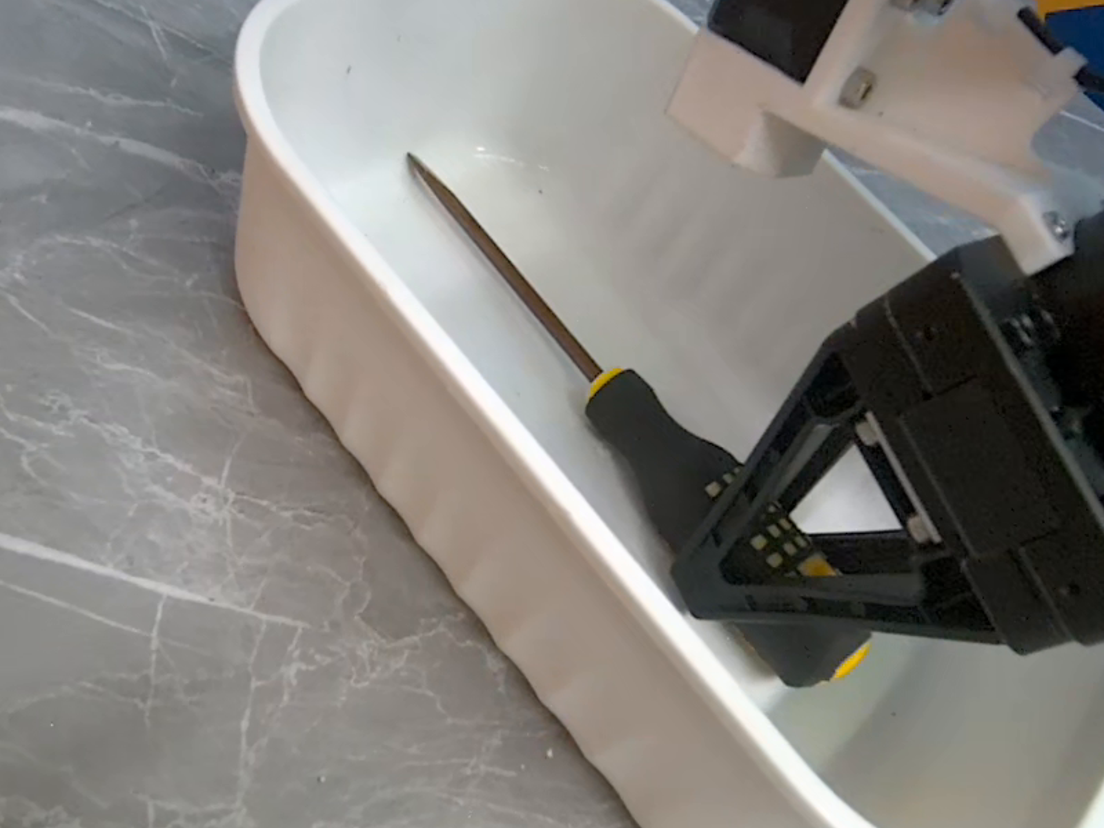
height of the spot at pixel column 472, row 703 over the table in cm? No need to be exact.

0 cm

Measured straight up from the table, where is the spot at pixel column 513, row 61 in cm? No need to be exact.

4 cm

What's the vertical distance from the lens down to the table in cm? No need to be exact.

20 cm

